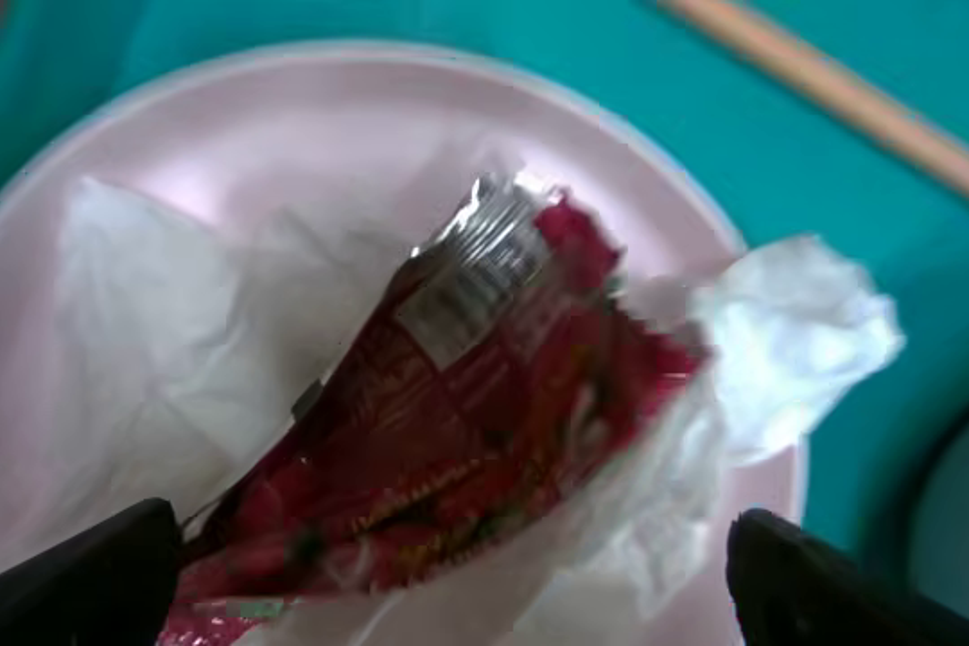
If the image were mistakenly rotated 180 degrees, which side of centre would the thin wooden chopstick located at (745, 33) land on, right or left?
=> Left
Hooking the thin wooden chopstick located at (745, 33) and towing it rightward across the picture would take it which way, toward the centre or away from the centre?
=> Away from the centre
